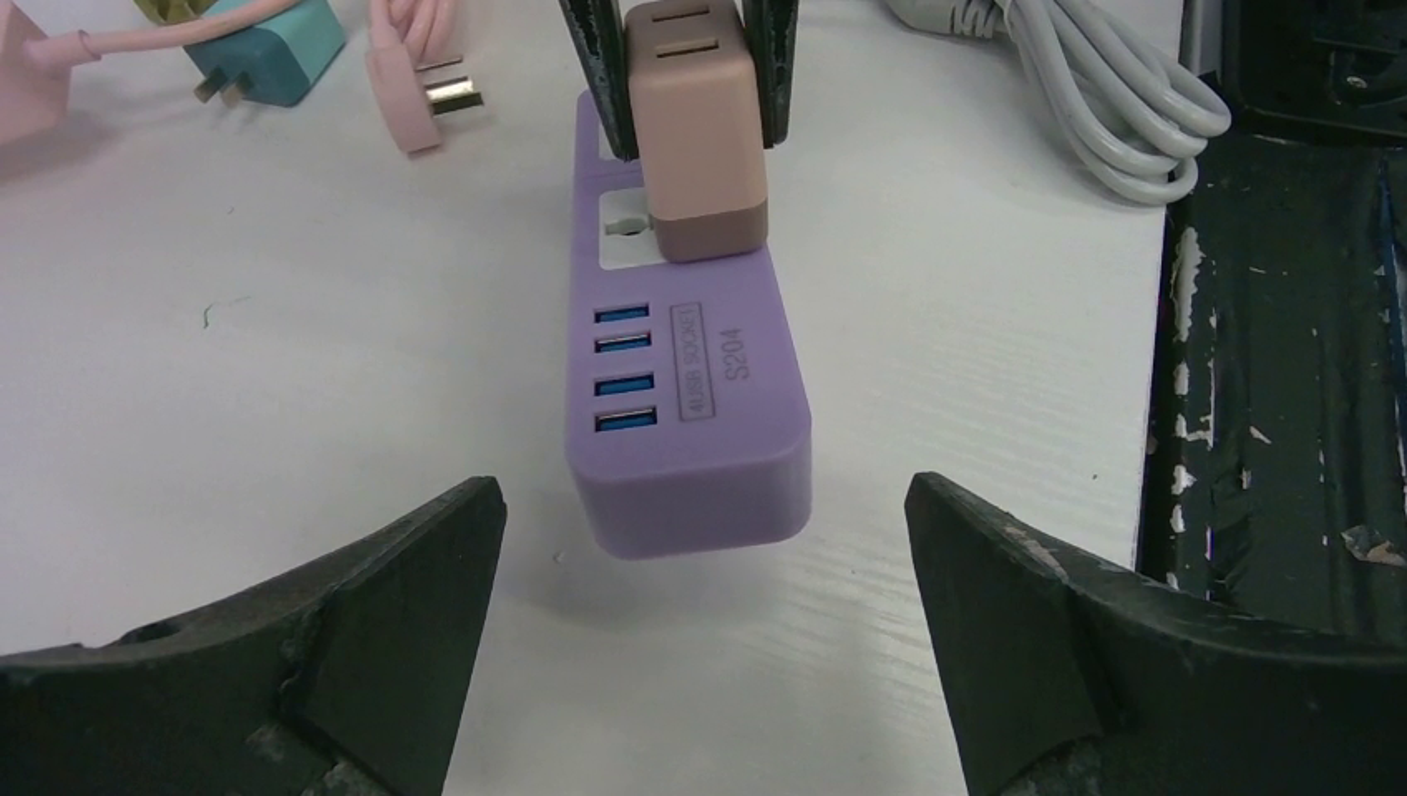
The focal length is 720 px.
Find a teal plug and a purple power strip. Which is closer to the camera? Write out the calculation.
Teal plug: pixel (261, 65), depth ≈ 28.1 cm
Purple power strip: pixel (686, 393), depth ≈ 14.3 cm
Compare the depths: 14.3 < 28.1
Closer: purple power strip
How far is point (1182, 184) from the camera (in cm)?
24.2
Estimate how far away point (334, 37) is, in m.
0.305
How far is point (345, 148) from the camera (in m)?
0.284
